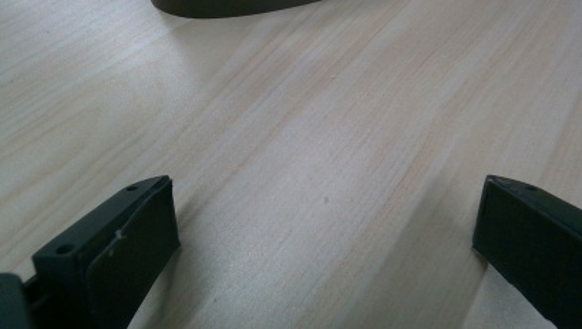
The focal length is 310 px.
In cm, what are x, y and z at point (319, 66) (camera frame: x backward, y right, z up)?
(-13.7, 1.3, 4.3)

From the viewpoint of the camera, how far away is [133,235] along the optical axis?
68 millimetres

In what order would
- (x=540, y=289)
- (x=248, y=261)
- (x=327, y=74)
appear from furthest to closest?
1. (x=327, y=74)
2. (x=248, y=261)
3. (x=540, y=289)

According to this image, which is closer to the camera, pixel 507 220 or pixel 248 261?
pixel 507 220

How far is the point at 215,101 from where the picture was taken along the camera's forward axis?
130mm

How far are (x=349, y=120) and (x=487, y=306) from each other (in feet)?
0.254

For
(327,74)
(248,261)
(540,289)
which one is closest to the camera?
(540,289)

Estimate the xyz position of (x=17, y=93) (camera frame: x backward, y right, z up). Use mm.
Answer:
(-134, -118, 31)

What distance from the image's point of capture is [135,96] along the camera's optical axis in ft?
0.435

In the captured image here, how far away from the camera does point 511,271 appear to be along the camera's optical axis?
75 mm

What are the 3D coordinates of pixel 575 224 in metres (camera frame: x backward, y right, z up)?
(-0.061, 0.057, -0.012)

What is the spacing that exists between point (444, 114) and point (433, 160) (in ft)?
0.073

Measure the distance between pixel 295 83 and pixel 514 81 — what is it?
0.310 feet

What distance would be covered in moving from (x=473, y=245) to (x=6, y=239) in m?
0.158

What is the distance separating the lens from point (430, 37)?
0.143 m

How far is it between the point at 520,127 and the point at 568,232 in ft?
0.247

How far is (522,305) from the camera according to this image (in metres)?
0.081

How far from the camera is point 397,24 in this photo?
0.148m

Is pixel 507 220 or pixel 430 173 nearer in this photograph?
pixel 507 220

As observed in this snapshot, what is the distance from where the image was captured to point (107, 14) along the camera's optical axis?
0.155m

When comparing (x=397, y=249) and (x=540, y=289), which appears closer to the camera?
(x=540, y=289)

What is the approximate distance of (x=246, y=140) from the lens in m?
0.121

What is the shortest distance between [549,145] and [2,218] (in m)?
0.203
